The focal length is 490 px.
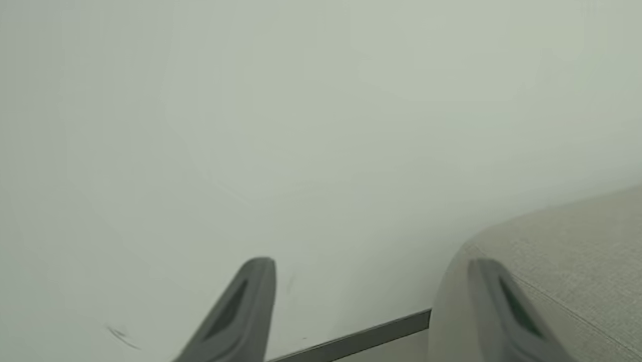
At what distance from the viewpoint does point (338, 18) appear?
743mm

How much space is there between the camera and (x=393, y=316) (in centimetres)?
96.8

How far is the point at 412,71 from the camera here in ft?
2.662

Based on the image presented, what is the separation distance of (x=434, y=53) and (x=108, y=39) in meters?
0.476

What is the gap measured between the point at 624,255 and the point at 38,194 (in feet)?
2.405

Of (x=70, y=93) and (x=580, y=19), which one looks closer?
(x=70, y=93)

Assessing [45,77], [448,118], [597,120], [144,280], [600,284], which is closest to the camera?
[600,284]

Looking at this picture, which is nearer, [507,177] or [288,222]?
[288,222]

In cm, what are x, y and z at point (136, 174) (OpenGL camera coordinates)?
(-25.2, 0.6, -70.9)

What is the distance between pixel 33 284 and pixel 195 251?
217 millimetres

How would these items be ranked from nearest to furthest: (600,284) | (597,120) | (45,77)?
(600,284) → (45,77) → (597,120)

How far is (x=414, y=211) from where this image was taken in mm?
903

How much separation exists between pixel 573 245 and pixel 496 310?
0.556m

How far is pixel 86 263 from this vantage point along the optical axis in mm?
717

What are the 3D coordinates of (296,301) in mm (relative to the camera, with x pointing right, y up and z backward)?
(-43, -216, -870)

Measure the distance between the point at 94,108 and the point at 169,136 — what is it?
96mm

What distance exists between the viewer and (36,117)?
2.125ft

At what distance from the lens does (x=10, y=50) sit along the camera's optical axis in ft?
2.036

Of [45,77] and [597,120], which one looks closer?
[45,77]

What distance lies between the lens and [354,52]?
768 mm

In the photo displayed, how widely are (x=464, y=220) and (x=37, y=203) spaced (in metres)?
0.716

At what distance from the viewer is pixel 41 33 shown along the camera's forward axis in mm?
627

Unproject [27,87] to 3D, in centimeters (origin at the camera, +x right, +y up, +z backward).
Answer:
(-35.0, 11.0, -63.6)
